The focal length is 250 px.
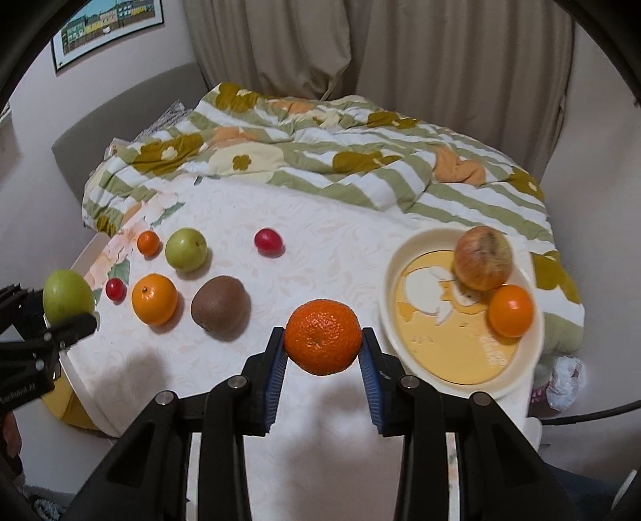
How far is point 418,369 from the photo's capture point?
0.18 meters

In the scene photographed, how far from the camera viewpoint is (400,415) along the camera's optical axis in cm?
6.3

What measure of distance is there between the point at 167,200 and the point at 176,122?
105.3 centimetres

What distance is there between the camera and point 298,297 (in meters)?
0.26

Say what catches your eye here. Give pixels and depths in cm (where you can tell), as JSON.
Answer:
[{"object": "white crumpled bag", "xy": [565, 381]}, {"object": "cream plate", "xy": [404, 256], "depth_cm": 25.8}, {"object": "striped flowered blanket", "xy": [320, 136], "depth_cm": 78.4}, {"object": "kiwi", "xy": [218, 307], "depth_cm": 21.2}, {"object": "small mandarin", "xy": [147, 242], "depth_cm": 28.2}, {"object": "orange fruit", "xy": [510, 310], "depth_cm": 18.8}]

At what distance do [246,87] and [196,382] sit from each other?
64.57 inches

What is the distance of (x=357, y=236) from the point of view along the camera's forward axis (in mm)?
303

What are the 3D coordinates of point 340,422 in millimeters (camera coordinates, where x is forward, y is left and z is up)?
(185, -16, -128)

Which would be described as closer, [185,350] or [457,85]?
[185,350]

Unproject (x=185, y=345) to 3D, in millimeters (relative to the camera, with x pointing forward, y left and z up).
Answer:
(227, 145, -77)

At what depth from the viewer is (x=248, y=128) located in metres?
0.84

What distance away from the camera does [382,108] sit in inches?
40.66

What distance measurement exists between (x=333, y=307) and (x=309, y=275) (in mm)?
165

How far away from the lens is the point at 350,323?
10.6 cm

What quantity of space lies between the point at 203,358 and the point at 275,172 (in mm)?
639

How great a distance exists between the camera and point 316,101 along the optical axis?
1.07 meters

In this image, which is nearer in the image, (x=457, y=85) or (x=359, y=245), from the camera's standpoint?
(x=359, y=245)

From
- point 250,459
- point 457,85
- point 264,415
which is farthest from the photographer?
point 457,85
